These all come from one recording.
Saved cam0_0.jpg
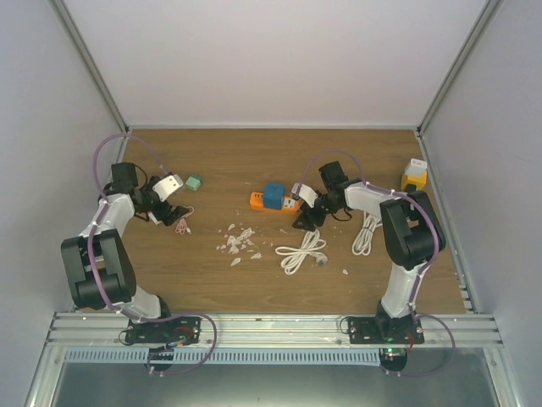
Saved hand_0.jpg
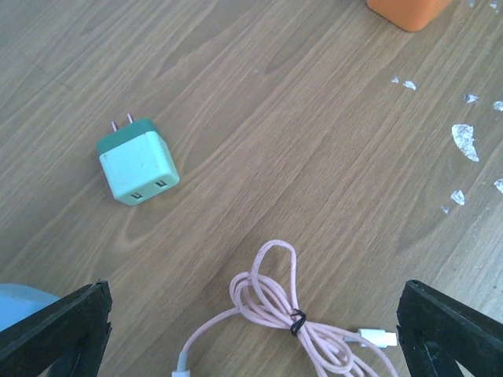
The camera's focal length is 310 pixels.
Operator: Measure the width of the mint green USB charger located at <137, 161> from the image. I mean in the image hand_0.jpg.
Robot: The mint green USB charger located at <137, 161>: about 4.4 cm.
